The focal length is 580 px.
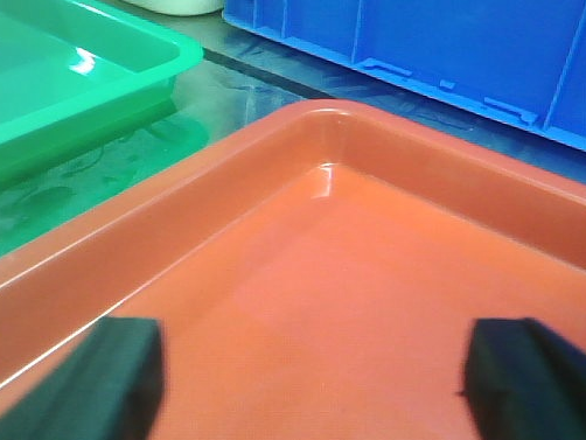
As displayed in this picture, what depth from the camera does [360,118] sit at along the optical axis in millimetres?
304

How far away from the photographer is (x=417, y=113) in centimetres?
37.6

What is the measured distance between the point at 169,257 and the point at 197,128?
0.400 feet

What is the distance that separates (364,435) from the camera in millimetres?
193

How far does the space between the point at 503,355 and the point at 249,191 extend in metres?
0.197

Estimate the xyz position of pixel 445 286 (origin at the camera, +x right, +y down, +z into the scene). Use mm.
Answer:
(66, 29, 248)

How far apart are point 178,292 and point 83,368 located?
14.9 cm

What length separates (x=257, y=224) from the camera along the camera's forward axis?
0.277 metres

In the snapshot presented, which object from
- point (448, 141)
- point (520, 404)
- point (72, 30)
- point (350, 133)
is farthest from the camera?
point (72, 30)

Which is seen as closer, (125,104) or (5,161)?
(5,161)

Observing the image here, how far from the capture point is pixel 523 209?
264 mm

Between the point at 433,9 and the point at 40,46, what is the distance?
0.925 ft

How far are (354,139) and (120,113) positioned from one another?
13.5 cm

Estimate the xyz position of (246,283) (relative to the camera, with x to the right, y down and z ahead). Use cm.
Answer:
(-1.9, 2.7, 24.6)

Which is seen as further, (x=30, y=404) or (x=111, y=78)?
(x=111, y=78)

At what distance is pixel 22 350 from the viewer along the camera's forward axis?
0.686 ft

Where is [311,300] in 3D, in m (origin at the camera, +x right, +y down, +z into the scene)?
(0.008, 0.033, 0.240)

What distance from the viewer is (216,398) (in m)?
0.203

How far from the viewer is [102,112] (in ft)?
1.049

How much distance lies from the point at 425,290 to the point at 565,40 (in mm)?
176

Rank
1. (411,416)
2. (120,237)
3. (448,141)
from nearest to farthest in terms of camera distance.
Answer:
(411,416), (120,237), (448,141)

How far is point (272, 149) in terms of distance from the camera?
29.0cm

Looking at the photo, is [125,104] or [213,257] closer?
[213,257]
